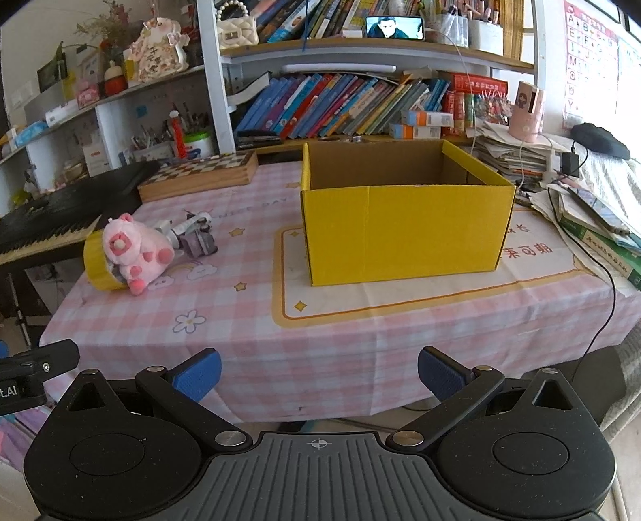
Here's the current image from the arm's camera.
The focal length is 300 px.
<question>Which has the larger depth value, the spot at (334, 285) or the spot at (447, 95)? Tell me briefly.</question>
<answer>The spot at (447, 95) is further.</answer>
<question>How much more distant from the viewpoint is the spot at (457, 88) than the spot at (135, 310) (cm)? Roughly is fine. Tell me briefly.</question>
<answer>Roughly 42 cm.</answer>
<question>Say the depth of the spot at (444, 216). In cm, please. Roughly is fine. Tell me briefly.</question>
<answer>That's 30 cm.</answer>
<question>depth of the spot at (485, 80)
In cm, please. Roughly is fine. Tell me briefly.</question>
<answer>That's 74 cm.</answer>
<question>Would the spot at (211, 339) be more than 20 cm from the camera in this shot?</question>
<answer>yes</answer>
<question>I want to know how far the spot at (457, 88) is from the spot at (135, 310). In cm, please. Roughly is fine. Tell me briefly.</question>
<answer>98 cm or so.</answer>
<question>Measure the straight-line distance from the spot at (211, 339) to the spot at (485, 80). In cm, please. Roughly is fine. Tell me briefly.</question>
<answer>That's roughly 102 cm.</answer>
